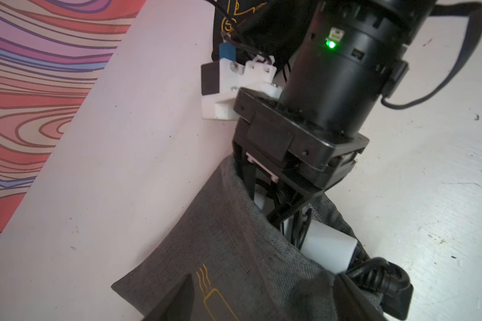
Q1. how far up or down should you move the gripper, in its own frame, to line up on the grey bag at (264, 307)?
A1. 58 millimeters down

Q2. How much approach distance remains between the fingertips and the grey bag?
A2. approximately 26 millimeters

